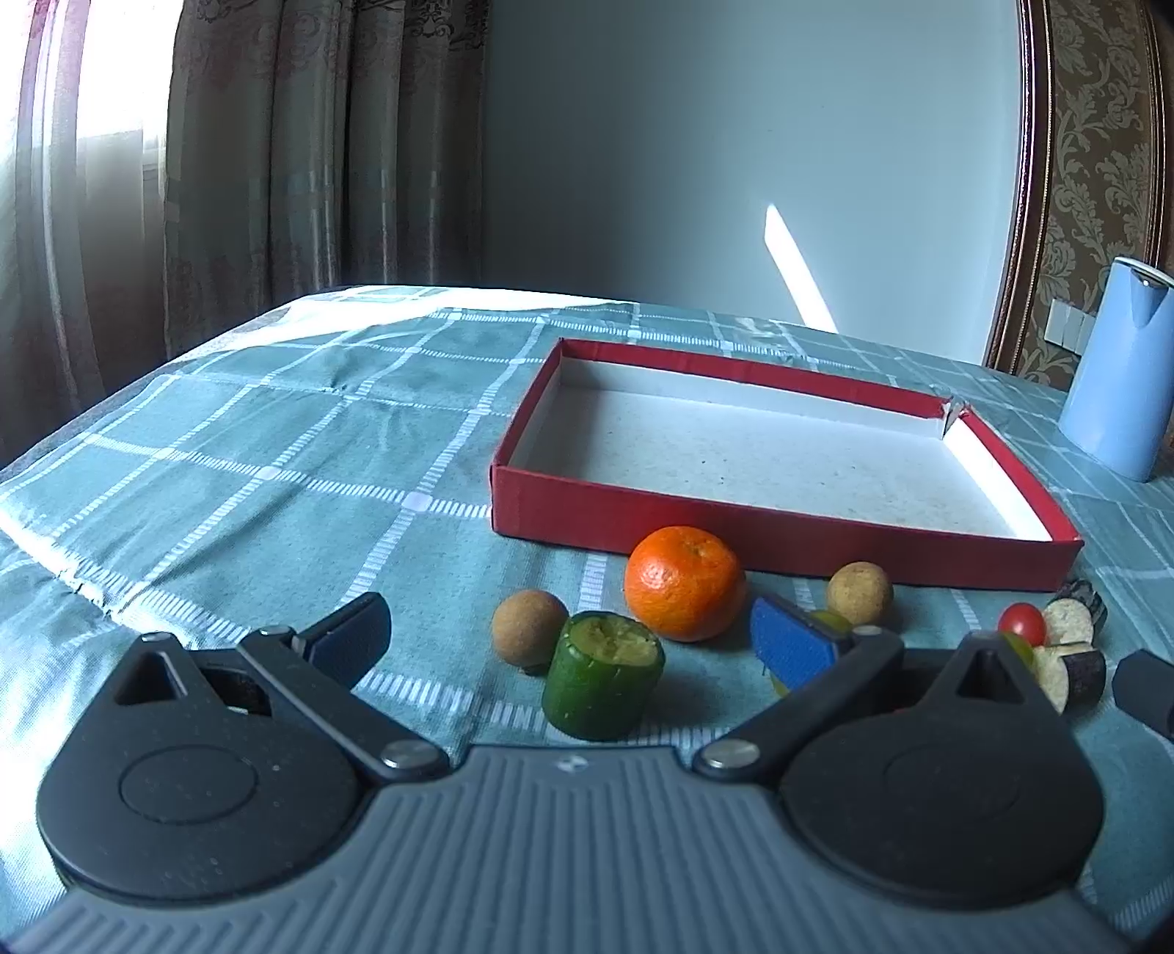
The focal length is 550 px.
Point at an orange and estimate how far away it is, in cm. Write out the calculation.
Pixel: (682, 577)
Edges: (630, 557), (738, 611)
Apparent size = √((738 − 630)² + (611 − 557)²) = 121 px
Real size ≈ 4.2 cm
Distance = focal length × real size ÷ apparent size = 550 × 4.2 ÷ 121 = 19.1 cm
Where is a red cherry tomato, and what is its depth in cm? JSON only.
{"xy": [1021, 617], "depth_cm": 16.6}
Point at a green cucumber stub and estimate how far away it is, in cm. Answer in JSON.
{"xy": [605, 667], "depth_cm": 14.0}
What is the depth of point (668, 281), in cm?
114.6
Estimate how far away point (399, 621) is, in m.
0.181
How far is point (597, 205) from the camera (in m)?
1.128
